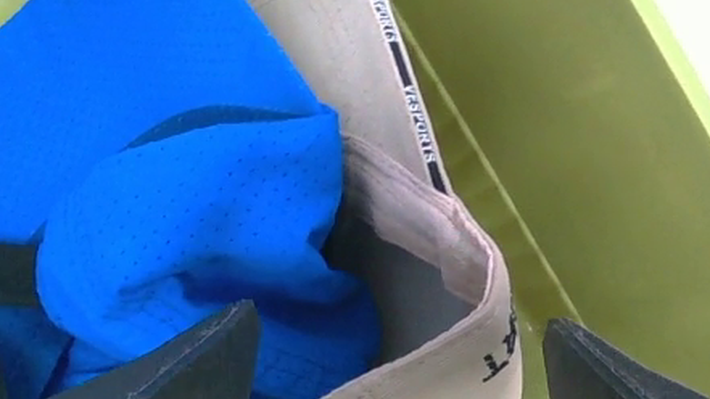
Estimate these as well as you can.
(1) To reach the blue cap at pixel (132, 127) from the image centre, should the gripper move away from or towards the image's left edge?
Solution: Towards.
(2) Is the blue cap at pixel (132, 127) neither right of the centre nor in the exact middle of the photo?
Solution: Yes.
